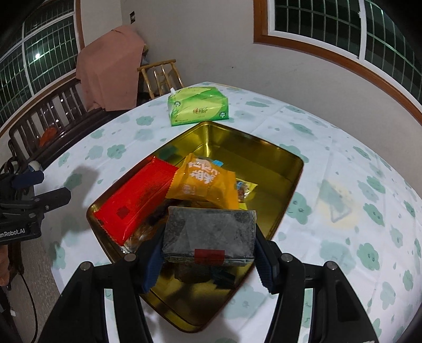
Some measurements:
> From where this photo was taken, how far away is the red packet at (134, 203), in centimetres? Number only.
15.6
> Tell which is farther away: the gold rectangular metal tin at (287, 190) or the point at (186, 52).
point at (186, 52)
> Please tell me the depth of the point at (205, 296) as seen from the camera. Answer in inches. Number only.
5.4
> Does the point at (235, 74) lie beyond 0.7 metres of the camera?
yes
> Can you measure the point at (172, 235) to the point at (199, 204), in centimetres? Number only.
7.1
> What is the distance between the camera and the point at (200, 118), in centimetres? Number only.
34.1
